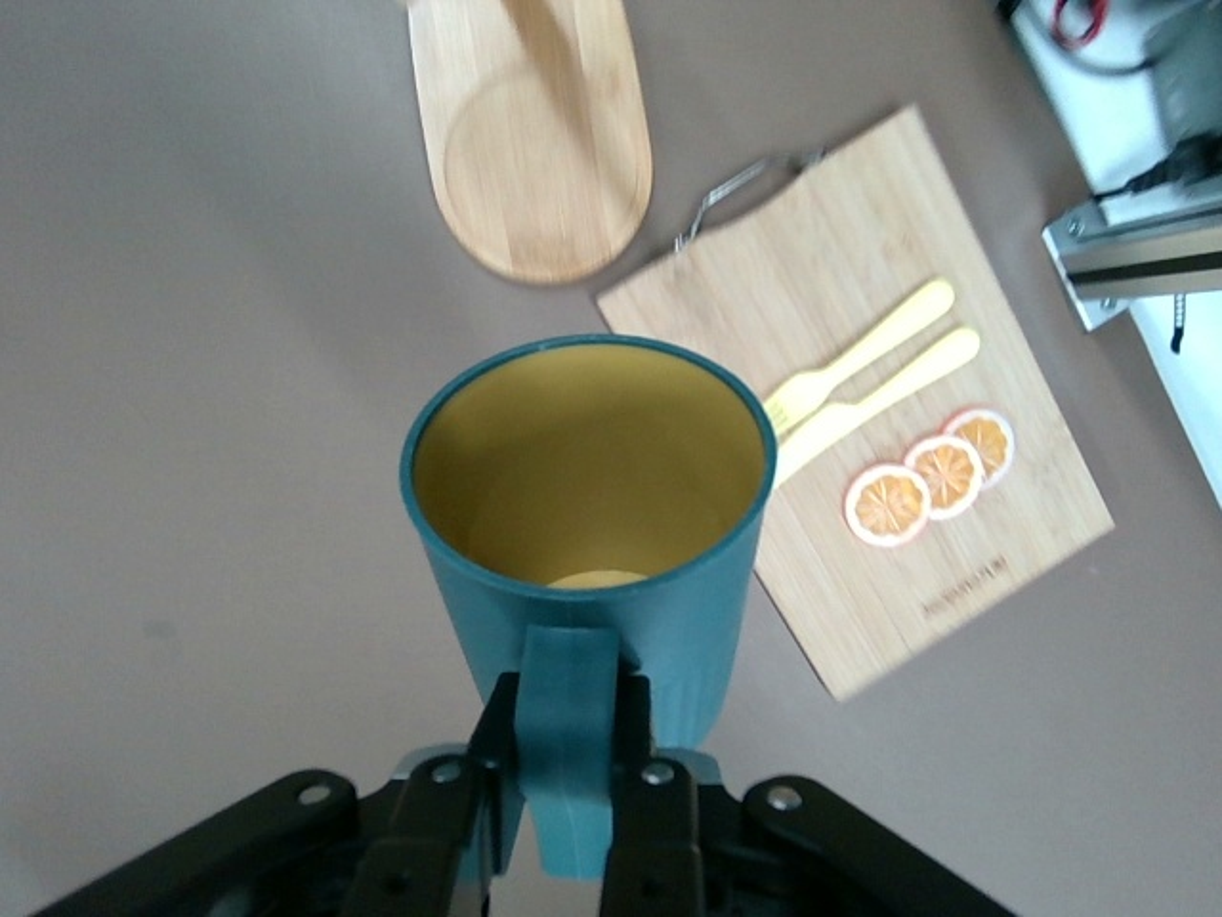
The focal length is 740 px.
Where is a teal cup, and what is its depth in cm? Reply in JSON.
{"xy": [587, 476], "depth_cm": 20.7}
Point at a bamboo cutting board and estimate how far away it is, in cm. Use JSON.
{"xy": [774, 291], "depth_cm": 47.7}
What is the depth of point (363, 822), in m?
0.112
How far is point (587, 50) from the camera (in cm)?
44.8
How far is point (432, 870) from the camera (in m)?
0.088
